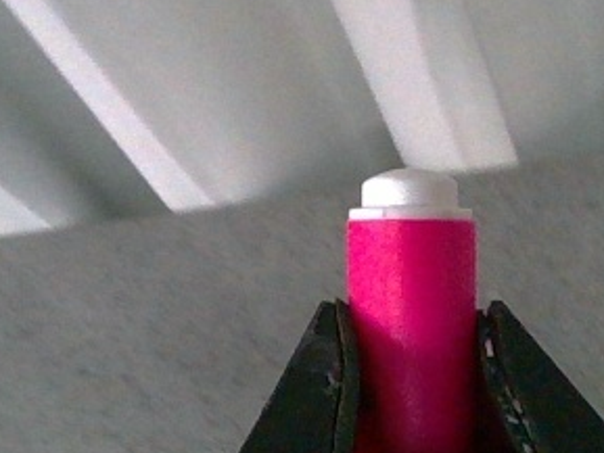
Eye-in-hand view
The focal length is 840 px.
Input: Between the pink pen at 412,259 and the spot at pixel 38,107, how much farther out is the latter?
Options: 0.398 metres | 0.215 metres | 0.734 metres
Output: 0.398 metres
Input: Estimate how far the pink pen at 412,259 lies from the spot at pixel 299,201 in the physical scene.
Options: 0.629 metres | 0.359 metres | 0.205 metres
Output: 0.359 metres
Input: Tell me the distance from the viewpoint to the spot at pixel 299,201.
Options: 1.006 metres | 0.451 metres | 0.673 metres
Output: 0.451 metres
Input: Give me the depth of the spot at pixel 258,266.
Options: 0.286 metres | 0.435 metres
Output: 0.435 metres
Input: Between the spot at pixel 504,230 and the spot at pixel 61,234, what's closest to the camera?
Options: the spot at pixel 61,234 | the spot at pixel 504,230
Output: the spot at pixel 504,230
